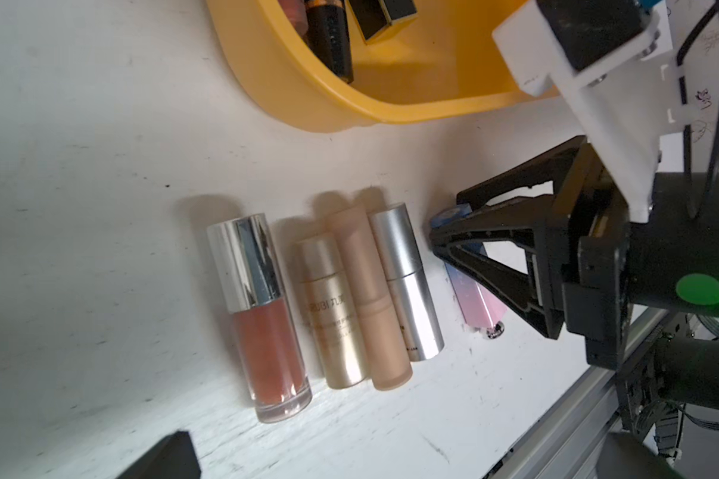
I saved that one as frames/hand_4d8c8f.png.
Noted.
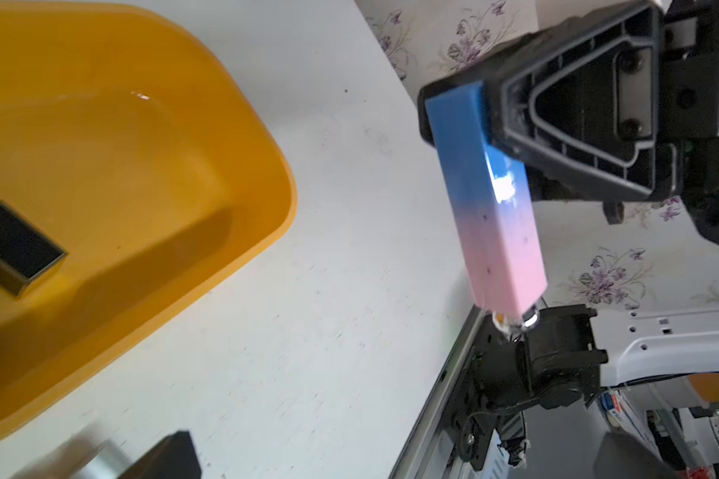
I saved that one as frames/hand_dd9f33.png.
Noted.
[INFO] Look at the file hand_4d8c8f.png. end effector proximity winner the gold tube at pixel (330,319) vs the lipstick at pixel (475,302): The gold tube
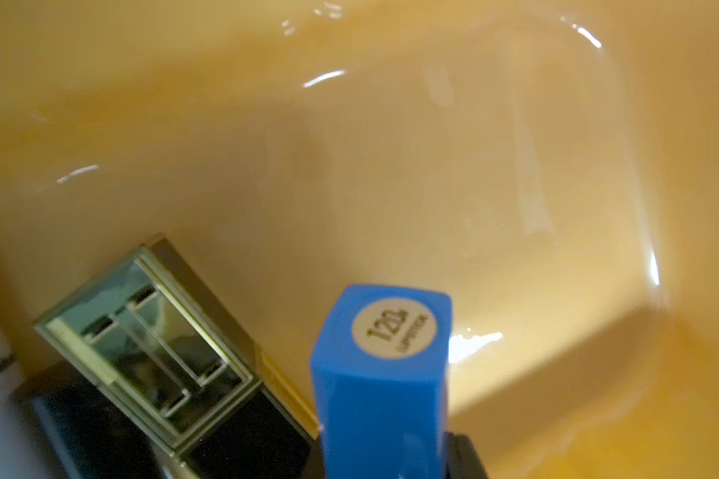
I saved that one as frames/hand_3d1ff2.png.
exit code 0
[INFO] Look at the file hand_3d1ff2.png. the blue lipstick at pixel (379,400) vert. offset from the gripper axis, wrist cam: 42 millimeters up
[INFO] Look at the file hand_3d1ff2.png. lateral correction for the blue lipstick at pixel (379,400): 5 millimeters left
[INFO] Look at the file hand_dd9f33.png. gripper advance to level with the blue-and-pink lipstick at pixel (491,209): 48 millimeters
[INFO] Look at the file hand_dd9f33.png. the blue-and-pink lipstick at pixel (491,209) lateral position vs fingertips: 24 millimeters right
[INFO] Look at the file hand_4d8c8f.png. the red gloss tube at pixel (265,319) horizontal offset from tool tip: 56 millimeters left
